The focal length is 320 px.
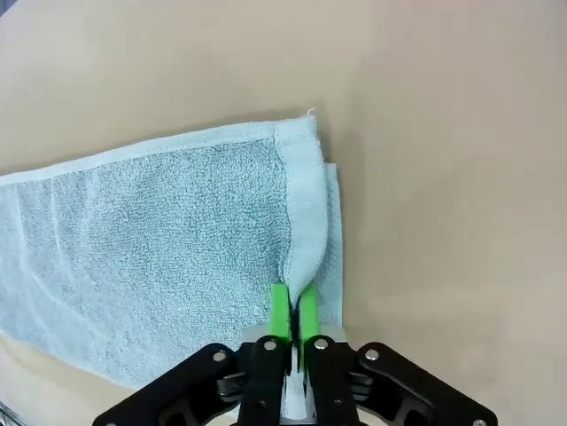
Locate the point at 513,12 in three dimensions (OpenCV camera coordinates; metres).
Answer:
(0.107, -0.096, 0.098)

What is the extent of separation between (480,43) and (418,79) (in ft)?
0.120

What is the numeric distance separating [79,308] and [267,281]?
0.487ft

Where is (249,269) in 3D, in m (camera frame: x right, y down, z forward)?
(-0.017, 0.025, 0.152)

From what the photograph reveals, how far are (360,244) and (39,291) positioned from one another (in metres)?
0.249

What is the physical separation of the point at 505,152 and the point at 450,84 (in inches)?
1.56

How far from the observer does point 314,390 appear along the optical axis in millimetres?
80

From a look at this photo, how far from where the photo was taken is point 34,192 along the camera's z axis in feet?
0.598

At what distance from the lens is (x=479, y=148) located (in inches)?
4.77

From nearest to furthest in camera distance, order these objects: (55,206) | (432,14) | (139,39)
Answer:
(432,14) < (139,39) < (55,206)

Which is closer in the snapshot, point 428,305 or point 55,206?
point 428,305

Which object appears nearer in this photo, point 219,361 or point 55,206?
point 219,361

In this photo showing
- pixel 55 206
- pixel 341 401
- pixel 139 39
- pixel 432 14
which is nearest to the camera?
pixel 341 401

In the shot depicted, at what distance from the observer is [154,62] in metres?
0.142

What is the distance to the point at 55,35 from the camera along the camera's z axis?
150 mm

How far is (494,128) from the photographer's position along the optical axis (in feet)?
0.383

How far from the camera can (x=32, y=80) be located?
0.535ft

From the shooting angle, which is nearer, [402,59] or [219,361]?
[219,361]

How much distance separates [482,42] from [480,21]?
1.0 centimetres

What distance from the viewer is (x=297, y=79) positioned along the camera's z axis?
0.131 meters

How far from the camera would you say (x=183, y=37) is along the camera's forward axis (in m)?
0.136

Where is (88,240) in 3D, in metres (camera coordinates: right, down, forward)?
(-0.120, 0.014, 0.170)

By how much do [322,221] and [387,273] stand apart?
0.043m
